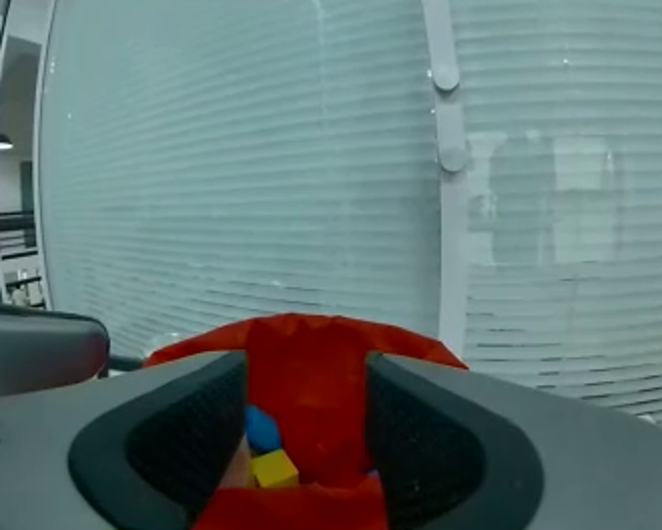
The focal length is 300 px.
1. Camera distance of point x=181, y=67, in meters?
0.417m.
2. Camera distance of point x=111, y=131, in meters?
0.505m.
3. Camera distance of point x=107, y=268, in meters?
0.591m.
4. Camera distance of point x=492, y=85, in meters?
0.293m.
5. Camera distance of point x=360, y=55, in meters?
0.331m.
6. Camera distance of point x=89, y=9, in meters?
0.465m.
